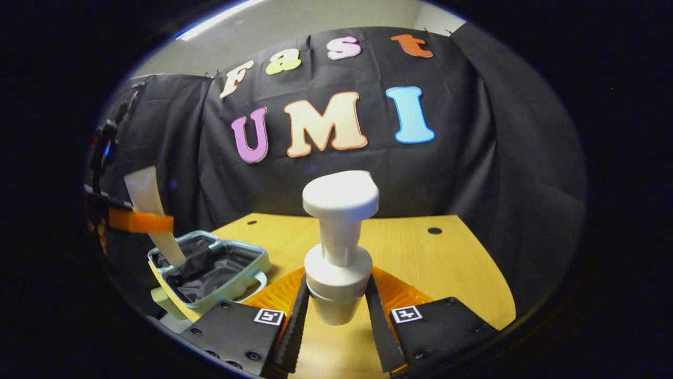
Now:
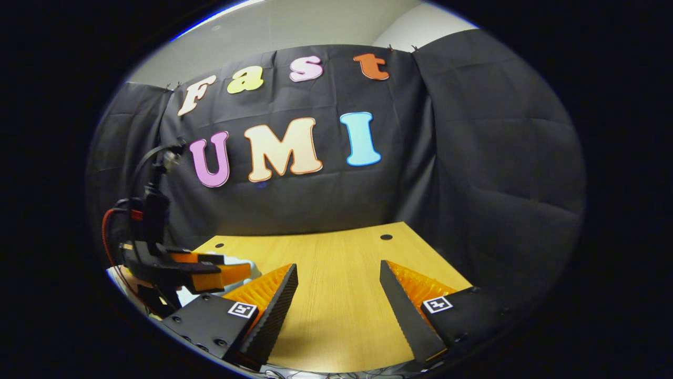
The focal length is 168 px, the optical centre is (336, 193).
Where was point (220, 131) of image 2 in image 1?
[259, 108]
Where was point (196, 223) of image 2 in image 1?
[235, 200]
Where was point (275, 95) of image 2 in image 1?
[315, 73]
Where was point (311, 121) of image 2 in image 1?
[354, 95]
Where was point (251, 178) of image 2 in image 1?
[290, 152]
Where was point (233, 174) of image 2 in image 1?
[272, 149]
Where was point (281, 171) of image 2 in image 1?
[321, 146]
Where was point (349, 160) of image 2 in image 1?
[398, 136]
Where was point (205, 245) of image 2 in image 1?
[238, 221]
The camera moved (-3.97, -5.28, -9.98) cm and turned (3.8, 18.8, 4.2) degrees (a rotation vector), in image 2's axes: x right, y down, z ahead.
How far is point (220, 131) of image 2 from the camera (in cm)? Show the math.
Match in image 1: (259, 108)
Lens distortion: too large to triangulate
Estimated depth ≈ 69.2 cm
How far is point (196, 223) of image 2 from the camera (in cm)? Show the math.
Match in image 1: (235, 200)
Lens distortion: too large to triangulate
Estimated depth ≈ 77.2 cm
